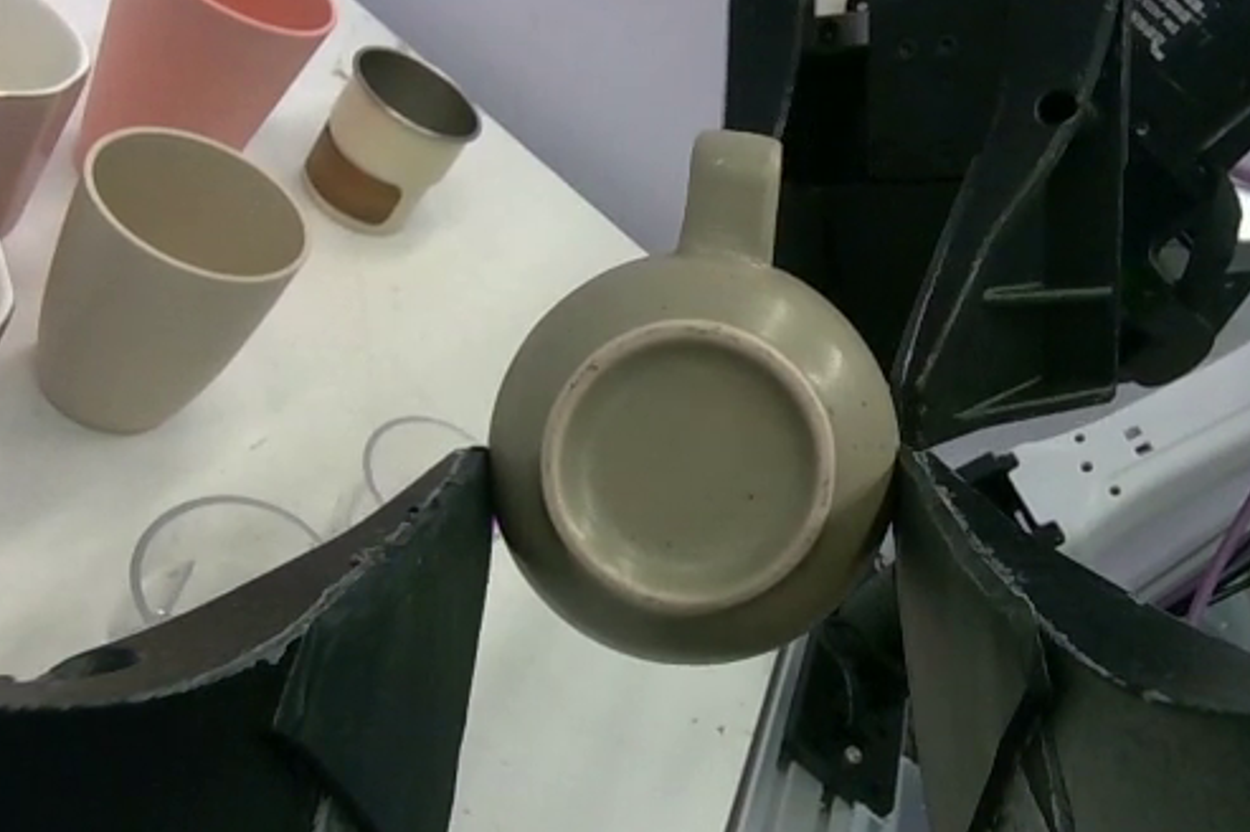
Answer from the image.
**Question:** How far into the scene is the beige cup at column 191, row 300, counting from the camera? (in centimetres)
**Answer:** about 34.1 centimetres

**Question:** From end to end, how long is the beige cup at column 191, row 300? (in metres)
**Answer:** about 0.119 metres

